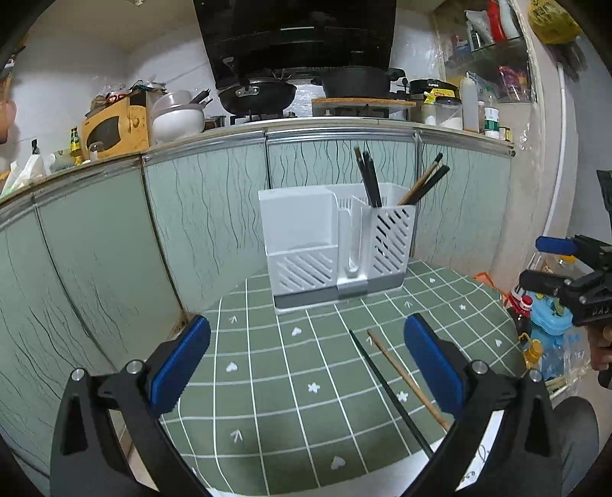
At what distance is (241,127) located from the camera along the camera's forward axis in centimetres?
59.9

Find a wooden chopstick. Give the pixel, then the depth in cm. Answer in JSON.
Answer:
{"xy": [405, 378], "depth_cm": 24.3}

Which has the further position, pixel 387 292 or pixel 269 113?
pixel 269 113

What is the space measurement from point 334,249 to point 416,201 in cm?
15.1

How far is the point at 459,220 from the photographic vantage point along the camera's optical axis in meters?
0.69

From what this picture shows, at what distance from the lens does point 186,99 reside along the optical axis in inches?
22.97

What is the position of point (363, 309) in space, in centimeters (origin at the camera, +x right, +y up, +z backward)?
(9.6, -9.3, -37.2)

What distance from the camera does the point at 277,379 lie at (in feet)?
0.86

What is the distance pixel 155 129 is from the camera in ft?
1.90

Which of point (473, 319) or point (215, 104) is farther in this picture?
point (215, 104)

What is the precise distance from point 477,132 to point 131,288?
1323 mm

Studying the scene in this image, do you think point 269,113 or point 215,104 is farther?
point 215,104

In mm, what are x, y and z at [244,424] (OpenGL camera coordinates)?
(-68, -189, -203)

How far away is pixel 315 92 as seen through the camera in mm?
1014

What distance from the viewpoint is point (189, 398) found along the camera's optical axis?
0.738ft

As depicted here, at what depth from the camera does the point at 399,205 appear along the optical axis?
34.2 centimetres

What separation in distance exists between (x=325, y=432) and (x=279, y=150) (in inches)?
25.82

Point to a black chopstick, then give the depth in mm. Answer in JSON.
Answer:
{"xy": [386, 386], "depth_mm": 236}

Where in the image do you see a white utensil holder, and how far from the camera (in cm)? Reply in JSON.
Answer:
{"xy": [332, 249], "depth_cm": 34.1}

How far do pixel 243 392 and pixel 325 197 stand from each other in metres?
0.28

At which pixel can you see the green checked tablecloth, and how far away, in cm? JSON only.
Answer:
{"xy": [290, 382], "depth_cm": 25.8}

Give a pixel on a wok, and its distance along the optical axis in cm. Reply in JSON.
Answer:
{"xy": [256, 95], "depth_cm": 70.6}
